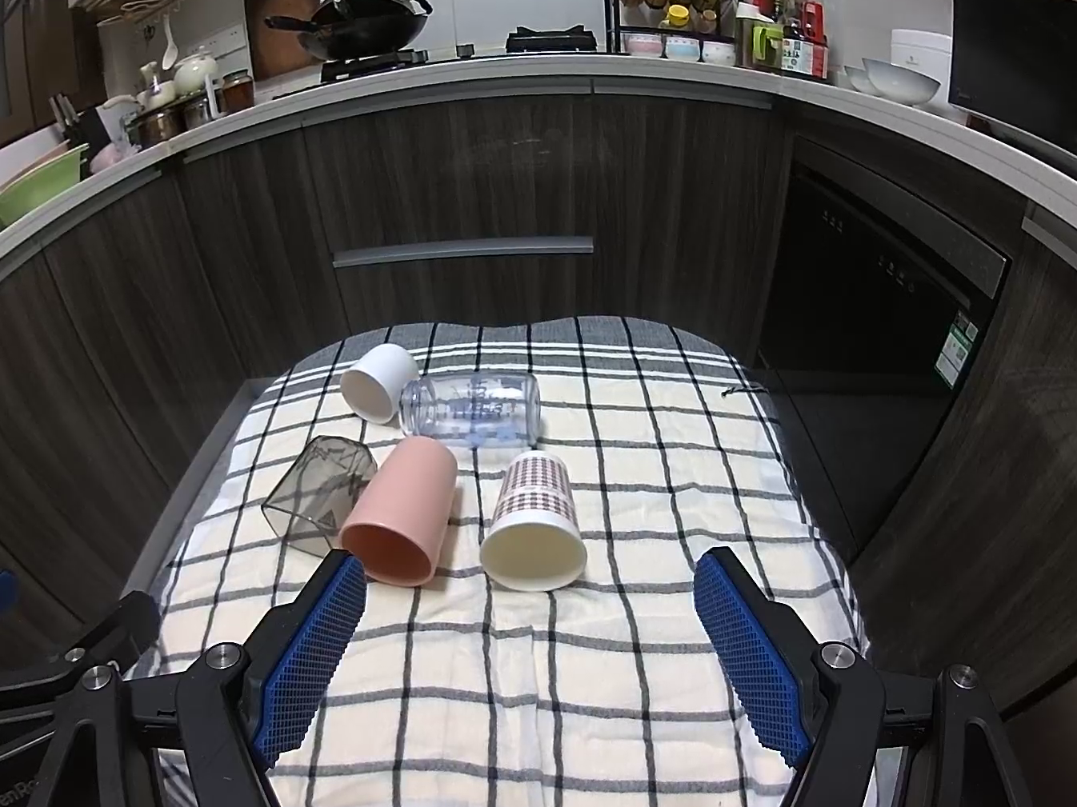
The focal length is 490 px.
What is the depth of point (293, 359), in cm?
123.6
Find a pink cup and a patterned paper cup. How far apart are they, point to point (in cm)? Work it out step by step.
Pink cup: at (402, 513), depth ≈ 33.1 cm
Patterned paper cup: at (534, 526), depth ≈ 31.6 cm
Difference across the image ≈ 9.1 cm
Depth difference = 33.1 - 31.6 = 1.5 cm
Total distance = sqrt(difference across the image^2 + depth difference^2) = sqrt(9.1^2 + 1.5^2) = 9.2 cm
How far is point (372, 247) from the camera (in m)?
1.022
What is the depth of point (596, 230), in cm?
98.0
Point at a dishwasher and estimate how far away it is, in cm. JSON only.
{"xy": [898, 290], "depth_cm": 51.9}
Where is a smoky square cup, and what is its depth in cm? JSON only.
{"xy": [320, 485], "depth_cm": 39.0}
